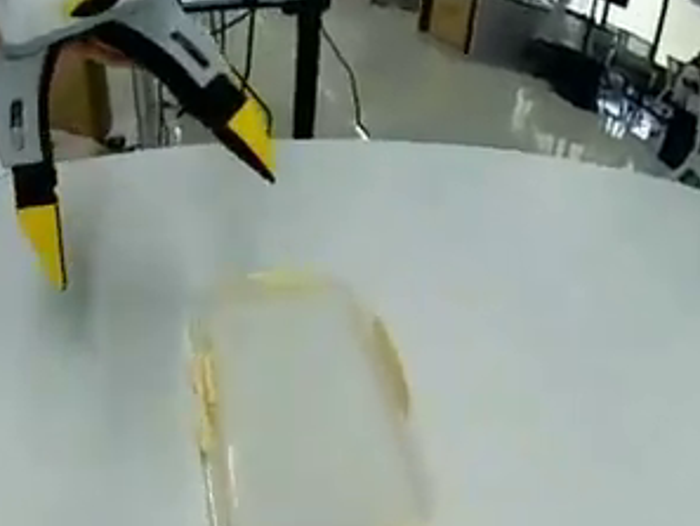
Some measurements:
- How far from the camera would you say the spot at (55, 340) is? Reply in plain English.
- Relative to the camera, the spot at (55, 340) sits at a depth of 10.2 inches.
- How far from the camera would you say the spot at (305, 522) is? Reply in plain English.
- Relative to the camera, the spot at (305, 522) sits at a depth of 8.1 inches.
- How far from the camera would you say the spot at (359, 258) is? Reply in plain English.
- Relative to the camera, the spot at (359, 258) sits at a depth of 14.5 inches.
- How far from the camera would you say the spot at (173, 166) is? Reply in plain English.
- Relative to the camera, the spot at (173, 166) sits at a depth of 17.4 inches.
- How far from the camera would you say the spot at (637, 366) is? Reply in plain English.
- Relative to the camera, the spot at (637, 366) sits at a depth of 13.5 inches.
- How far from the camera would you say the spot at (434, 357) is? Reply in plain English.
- Relative to the camera, the spot at (434, 357) sits at a depth of 12.0 inches.
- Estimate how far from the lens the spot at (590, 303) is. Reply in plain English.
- The distance from the camera to the spot at (590, 303) is 15.4 inches.
